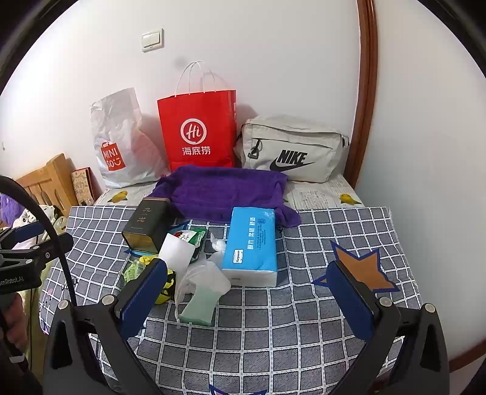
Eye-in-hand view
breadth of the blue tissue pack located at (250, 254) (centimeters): 8.4
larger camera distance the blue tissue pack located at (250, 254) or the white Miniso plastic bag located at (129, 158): white Miniso plastic bag
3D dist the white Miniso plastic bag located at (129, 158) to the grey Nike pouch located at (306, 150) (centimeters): 55.8
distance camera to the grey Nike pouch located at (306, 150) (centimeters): 54.7
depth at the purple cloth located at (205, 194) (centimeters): 53.0
